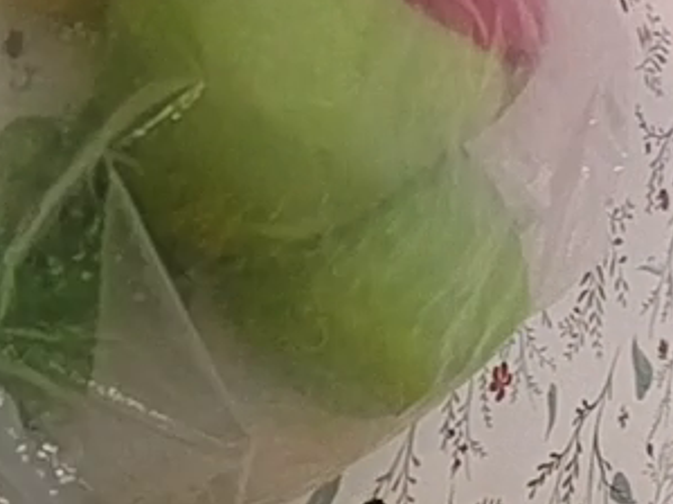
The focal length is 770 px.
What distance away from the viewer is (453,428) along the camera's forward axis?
0.28m

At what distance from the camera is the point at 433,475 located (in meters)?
0.28

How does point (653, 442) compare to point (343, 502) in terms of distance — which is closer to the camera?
point (343, 502)

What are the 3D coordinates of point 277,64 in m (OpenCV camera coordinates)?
(-0.011, -0.035, 0.139)

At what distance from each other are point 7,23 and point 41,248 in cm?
5.2

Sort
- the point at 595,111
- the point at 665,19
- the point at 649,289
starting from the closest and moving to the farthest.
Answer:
1. the point at 595,111
2. the point at 649,289
3. the point at 665,19

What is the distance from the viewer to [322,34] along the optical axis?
0.462 ft

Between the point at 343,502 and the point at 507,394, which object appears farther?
the point at 507,394

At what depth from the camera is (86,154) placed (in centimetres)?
15.6

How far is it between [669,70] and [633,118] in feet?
0.19

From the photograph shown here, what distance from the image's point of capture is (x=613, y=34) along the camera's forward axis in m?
0.36

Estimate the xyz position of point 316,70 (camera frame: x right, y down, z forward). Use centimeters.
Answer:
(-0.4, -3.4, 14.1)

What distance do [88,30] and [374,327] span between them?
0.299 feet

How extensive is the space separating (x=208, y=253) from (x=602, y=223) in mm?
235

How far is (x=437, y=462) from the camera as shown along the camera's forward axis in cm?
27.7

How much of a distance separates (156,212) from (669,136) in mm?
330

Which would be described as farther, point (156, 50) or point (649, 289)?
point (649, 289)

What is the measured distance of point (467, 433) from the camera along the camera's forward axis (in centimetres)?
28.7

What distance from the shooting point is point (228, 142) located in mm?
143

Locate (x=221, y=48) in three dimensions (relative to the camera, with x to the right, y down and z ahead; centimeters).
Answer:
(-2.1, -3.8, 13.7)

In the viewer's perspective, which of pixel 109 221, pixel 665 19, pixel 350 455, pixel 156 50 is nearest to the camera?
pixel 156 50

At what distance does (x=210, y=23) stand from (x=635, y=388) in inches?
12.20

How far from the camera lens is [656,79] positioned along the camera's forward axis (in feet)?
1.28
